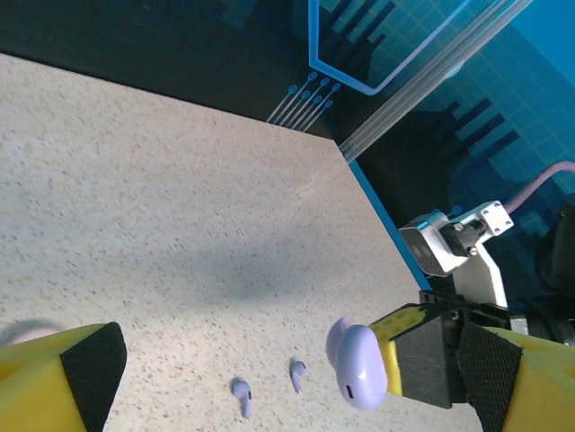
distance from camera to the earbuds at (241, 395)?
A) 8.0 inches
B) 4.7 inches
C) 13.4 inches
D) 22.6 inches
Answer:
C
what depth is the case at (360, 364) at
A) 5.3 inches
B) 11.5 inches
C) 7.8 inches
D) 3.6 inches
Answer:
C
distance the earbuds at (241, 395) and the case at (360, 364)
A) 2.7 inches
B) 7.5 inches
C) 4.5 inches
Answer:
B
Point (424, 281) and point (75, 372): which of them is farther from the lens?
A) point (75, 372)
B) point (424, 281)
Answer:
B
Estimate, in the real 3D scene, the distance from point (73, 135) to point (75, 372).
A) 15.6 inches
B) 8.5 inches
Answer:
A
